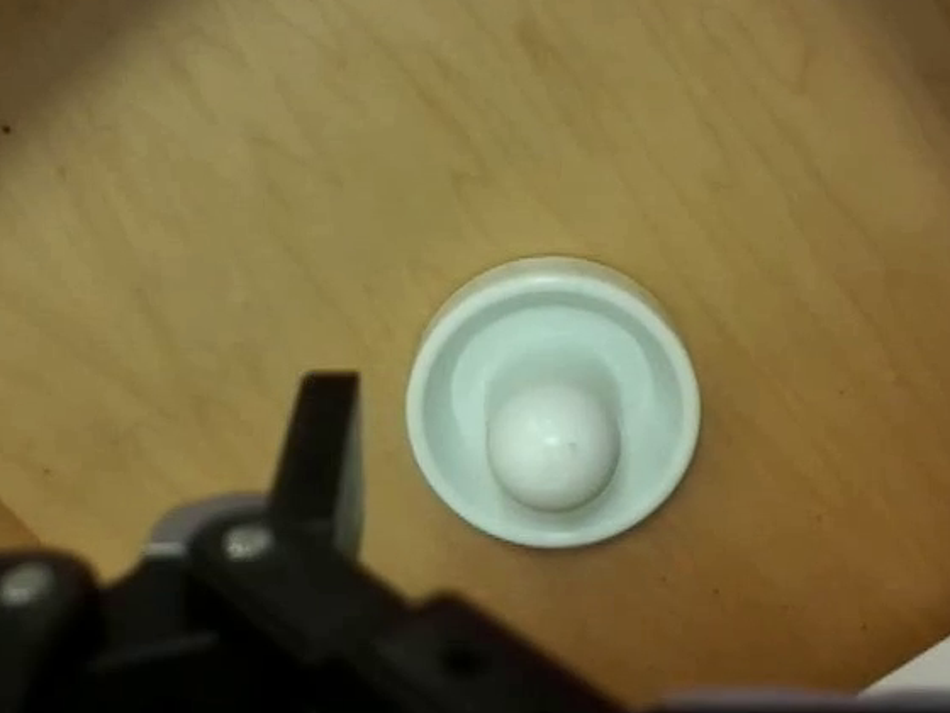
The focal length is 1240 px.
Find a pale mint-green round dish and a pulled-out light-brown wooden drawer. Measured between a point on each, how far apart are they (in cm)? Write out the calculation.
Pale mint-green round dish: at (553, 326), depth ≈ 42.0 cm
Pulled-out light-brown wooden drawer: at (399, 89), depth ≈ 41.5 cm
Gap across the image ≈ 9.5 cm
Depth gap = 42.0 - 41.5 = 0.5 cm
Straight-line distance = √(gap across the image² + depth gap²) = √(9.5² + 0.5²) = 9.5 cm
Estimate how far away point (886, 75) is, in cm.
40.6
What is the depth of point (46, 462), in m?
0.46
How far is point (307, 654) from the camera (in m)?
0.10
